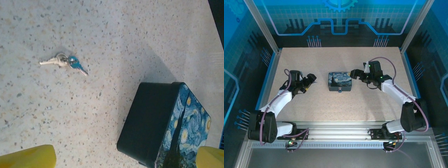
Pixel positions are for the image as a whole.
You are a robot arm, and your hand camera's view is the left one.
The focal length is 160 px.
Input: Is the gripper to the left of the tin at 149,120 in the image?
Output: yes
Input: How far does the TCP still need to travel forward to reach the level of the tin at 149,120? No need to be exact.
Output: about 12 centimeters
